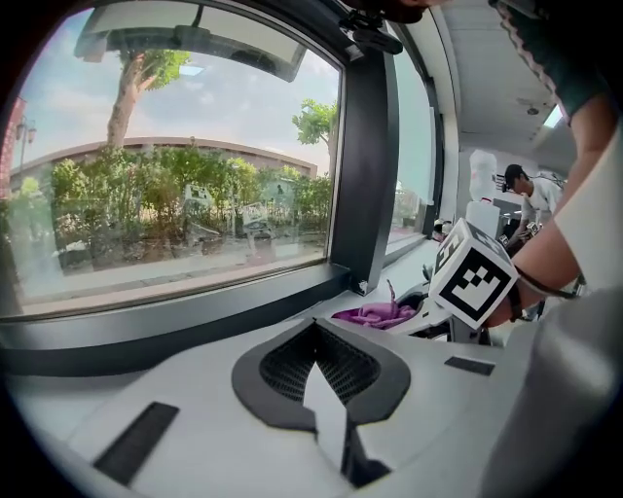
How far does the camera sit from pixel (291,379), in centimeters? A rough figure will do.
Looks like 7 centimeters.
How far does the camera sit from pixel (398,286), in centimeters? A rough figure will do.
Looks like 38 centimeters.
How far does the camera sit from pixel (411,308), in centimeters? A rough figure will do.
Looks like 18 centimeters.
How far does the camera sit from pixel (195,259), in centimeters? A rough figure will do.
Looks like 20 centimeters.
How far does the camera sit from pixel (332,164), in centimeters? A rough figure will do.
Looks like 33 centimeters.
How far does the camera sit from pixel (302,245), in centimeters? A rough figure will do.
Looks like 34 centimeters.
